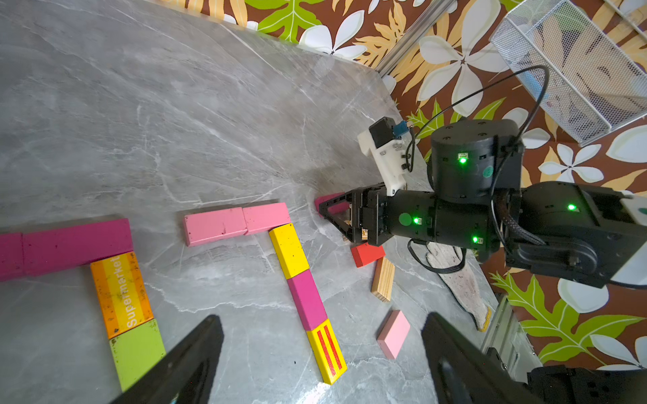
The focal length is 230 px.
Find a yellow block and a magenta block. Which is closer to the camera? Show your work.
Yellow block: pixel (124, 303), depth ≈ 18.2 cm
Magenta block: pixel (302, 285), depth ≈ 27.7 cm
Compare the depths: 18.2 < 27.7
Closer to the camera: yellow block
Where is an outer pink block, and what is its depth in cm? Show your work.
Position in the image: (392, 337)
Opposite edges: (384, 352), (403, 314)
Apparent size = √((403 - 384)² + (352 - 314)²) = 42 px
True size ≈ 6.2 cm
Distance from the camera = focal length × true size / apparent size = 230 × 6.2 / 42 = 34.0 cm
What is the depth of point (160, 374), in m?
0.065
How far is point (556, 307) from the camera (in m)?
0.552
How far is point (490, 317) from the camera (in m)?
0.535
